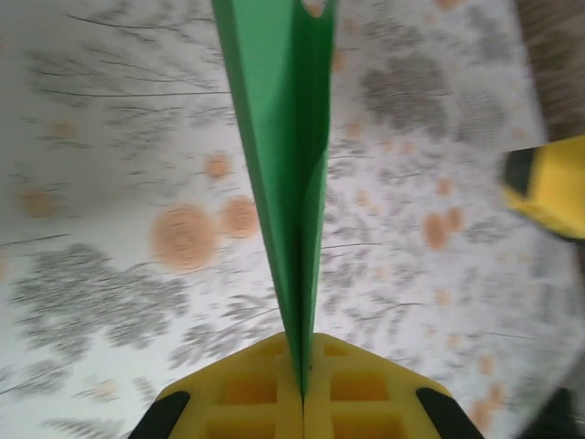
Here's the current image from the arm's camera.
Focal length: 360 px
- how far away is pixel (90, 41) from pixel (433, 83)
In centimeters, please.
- The distance is about 34.8 cm.
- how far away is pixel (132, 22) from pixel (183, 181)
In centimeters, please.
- The distance is about 10.5 cm.
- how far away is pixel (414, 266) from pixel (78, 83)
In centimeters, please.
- The distance is about 30.5 cm.
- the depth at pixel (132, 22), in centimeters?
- It's roughly 22.2 cm from the lens.
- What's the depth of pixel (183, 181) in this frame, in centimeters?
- 22.7 cm from the camera.
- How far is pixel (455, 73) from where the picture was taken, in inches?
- Depth: 17.3 in.
